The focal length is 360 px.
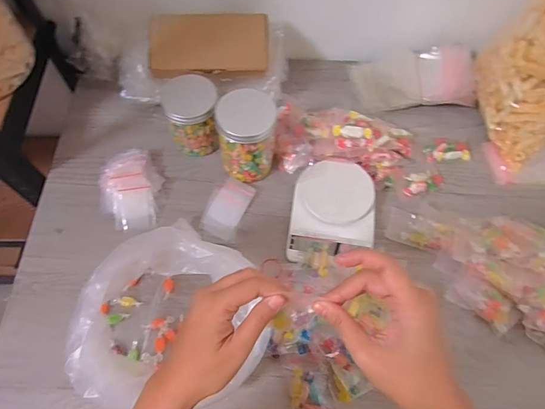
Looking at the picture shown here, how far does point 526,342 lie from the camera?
1.677ft

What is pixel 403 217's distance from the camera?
593 mm

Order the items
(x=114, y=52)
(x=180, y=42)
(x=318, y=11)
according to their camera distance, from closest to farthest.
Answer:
1. (x=180, y=42)
2. (x=114, y=52)
3. (x=318, y=11)

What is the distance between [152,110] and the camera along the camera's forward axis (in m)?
0.693

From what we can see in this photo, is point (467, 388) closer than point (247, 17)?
Yes

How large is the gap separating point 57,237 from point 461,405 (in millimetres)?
570

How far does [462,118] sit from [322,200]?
13.21 inches

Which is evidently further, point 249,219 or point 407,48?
point 407,48

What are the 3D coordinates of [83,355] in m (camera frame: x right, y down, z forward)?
(-0.201, 0.161, 0.362)

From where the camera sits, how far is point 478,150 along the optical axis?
0.662 metres

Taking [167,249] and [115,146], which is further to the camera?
[115,146]

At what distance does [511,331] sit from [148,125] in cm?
68.4

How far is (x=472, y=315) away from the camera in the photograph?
0.527 m

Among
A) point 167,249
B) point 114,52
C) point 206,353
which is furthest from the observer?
point 114,52

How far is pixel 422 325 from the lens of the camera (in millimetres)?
234

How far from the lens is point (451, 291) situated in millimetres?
530

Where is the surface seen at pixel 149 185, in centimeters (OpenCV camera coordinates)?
(-20.3, -3.1, 57.8)

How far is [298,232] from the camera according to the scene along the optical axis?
564 millimetres

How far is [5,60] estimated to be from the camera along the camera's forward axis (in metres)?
0.547

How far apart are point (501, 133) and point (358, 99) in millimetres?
253

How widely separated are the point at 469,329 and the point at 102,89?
75.7 cm

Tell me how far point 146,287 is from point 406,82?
0.597 meters

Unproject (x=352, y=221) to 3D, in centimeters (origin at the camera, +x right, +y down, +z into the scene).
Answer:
(12.4, 2.8, 56.6)
